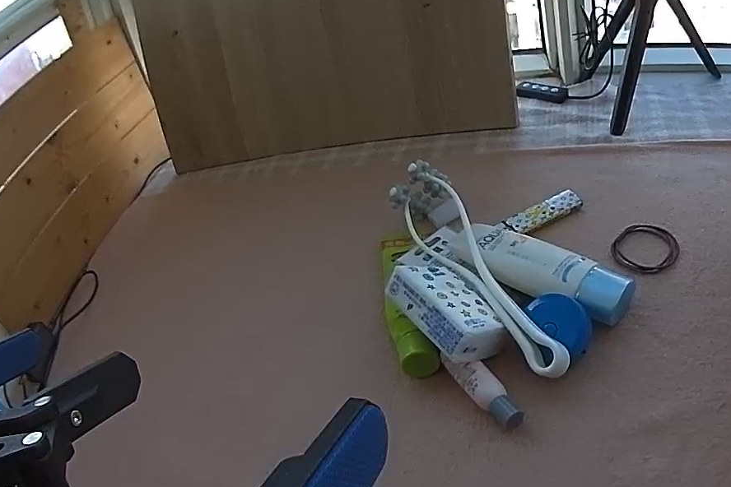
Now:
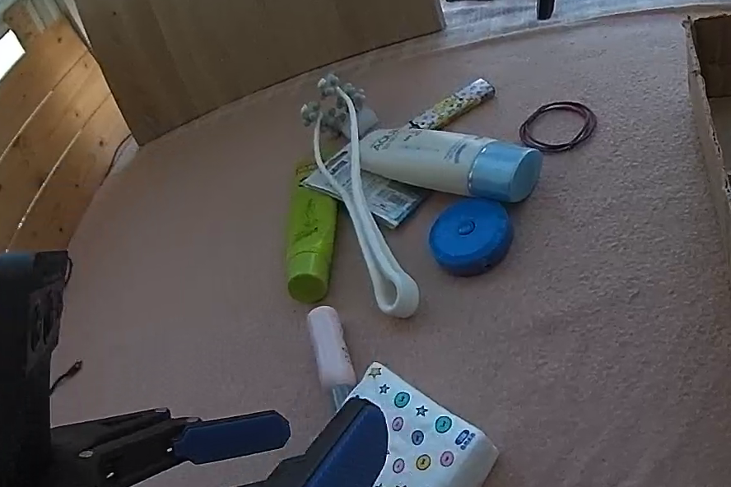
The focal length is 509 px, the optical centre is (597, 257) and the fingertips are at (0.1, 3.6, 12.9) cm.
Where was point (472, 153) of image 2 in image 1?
[581, 273]
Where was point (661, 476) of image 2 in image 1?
out of view
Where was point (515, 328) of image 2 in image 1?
[623, 428]
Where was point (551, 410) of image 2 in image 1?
out of view
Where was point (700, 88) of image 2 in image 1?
out of view
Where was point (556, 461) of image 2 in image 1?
out of view
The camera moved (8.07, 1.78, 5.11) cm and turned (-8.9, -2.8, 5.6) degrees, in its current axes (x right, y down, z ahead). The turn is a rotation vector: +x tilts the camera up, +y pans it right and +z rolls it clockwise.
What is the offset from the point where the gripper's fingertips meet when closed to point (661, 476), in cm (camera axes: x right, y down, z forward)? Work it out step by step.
Same point in image 1: out of view, so can't triangulate
Depth ≈ 20.4 cm
Right of the camera ≈ 2.7 cm
Down from the camera ≈ 9.5 cm
From the fingertips = (right, down, depth) - fingertips = (2.7, 9.5, 20.4) - (0.1, 3.6, 12.9) = (2.6, 5.9, 7.5) cm
Is that point where the fingertips would close? no
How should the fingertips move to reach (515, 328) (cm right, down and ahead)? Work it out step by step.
Same point in image 1: (623, 428)
Lens distortion: small
Without the rotation = (623, 428) rotated by (8.9, 2.8, -5.6) degrees = (659, 340)
Parallax in x = 659 - 515 = 144 px
Pixels from centre = 659 - 597 = 62 px
Depth = (focal length * move right - pixels from centre * move ahead) / parallax = (509 * 8.07 - 62 * 5.11) / 144 = (4107.63 - 316.82) / 144 = 3790.81 / 144 = 26.3 cm
Right of the camera = (x - centre x) * depth / focal length = (515 - 597) * 26.3 / 509 = -4.2 cm
Down from the camera = (y - centre y) * depth / focal length = (328 - 257) * 26.3 / 509 = 3.7 cm
From the fingertips = (right, down, depth) - fingertips = (-4.2, 3.7, 26.3) - (0.1, 3.6, 12.9) = (-4.3, 0.1, 13.4) cm
Is that point where the fingertips would close? no
